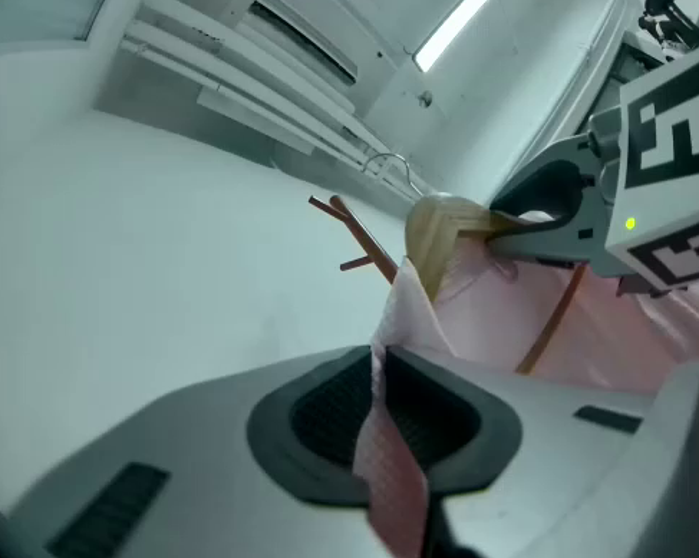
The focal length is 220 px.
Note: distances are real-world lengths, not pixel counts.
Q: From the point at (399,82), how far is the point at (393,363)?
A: 187.8 cm
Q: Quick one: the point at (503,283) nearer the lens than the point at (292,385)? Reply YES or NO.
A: NO
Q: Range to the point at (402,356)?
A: 9.6 cm
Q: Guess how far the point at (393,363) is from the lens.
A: 9.9 cm
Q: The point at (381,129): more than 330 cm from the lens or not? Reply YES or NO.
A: NO
